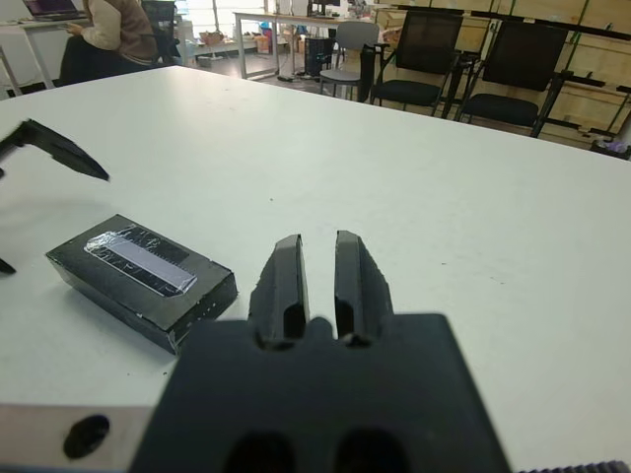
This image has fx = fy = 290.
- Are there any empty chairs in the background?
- Yes, there are.
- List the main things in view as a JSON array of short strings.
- ["white table", "dark rectangular block", "black gripper jaws", "chairs", "seated person", "desks", "laptop"]
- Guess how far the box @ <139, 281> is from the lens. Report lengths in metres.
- 0.186 m
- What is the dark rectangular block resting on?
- It is resting on the white table.
